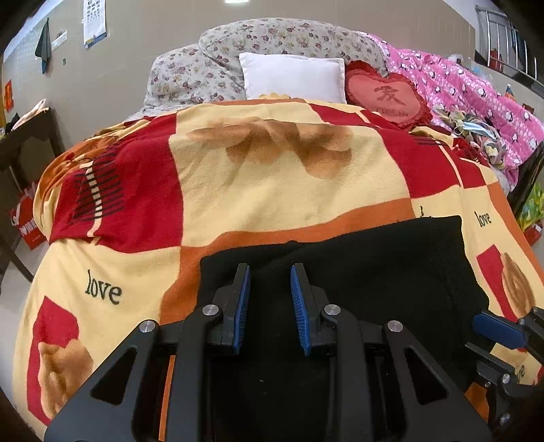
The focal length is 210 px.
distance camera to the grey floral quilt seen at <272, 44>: 61.1 cm
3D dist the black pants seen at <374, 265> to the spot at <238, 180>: 14.2 cm
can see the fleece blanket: true
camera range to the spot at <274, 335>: 9.5 cm
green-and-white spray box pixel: green-and-white spray box not found
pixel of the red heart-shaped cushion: <388, 97>
